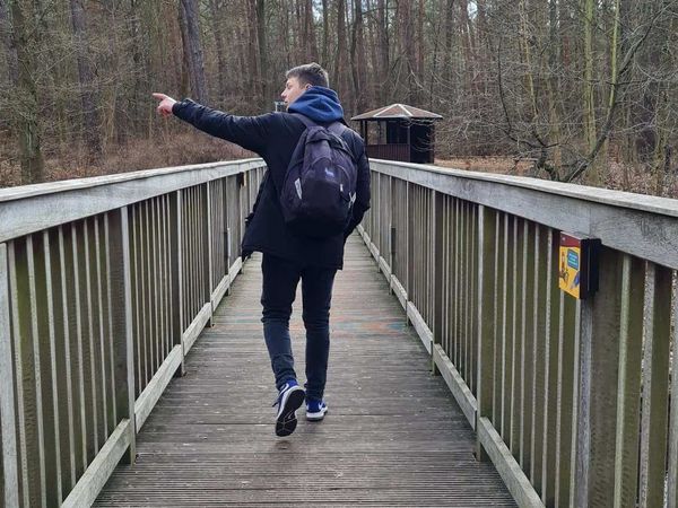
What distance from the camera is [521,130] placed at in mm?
16219

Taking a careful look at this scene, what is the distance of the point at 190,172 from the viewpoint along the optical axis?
18.0 feet

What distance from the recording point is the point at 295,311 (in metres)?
7.35

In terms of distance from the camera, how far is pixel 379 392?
4723 millimetres

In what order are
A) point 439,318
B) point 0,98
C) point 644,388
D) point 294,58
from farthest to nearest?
1. point 294,58
2. point 0,98
3. point 439,318
4. point 644,388

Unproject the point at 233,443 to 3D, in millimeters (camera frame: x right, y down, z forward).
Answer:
(-502, 899, 3865)

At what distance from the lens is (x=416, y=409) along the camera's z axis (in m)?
4.40

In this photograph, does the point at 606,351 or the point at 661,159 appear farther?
the point at 661,159

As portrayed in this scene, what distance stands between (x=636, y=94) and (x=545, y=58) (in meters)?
2.16

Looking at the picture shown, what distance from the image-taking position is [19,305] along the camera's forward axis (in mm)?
2320

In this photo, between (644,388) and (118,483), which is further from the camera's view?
(118,483)

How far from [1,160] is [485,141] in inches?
458

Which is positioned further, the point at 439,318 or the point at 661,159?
the point at 661,159

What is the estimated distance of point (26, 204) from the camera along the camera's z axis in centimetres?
228

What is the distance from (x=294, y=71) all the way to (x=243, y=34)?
134 feet

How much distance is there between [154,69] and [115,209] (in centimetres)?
3339

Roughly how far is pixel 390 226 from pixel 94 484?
525cm

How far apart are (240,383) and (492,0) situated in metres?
14.0

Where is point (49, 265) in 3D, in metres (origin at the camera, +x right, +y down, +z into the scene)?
(-0.91, 0.04, 2.56)

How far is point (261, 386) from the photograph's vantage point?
481cm

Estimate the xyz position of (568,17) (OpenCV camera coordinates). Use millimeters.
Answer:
(4582, -4717, 16219)

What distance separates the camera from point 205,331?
6379 millimetres

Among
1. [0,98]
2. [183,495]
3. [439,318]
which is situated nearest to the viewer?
[183,495]
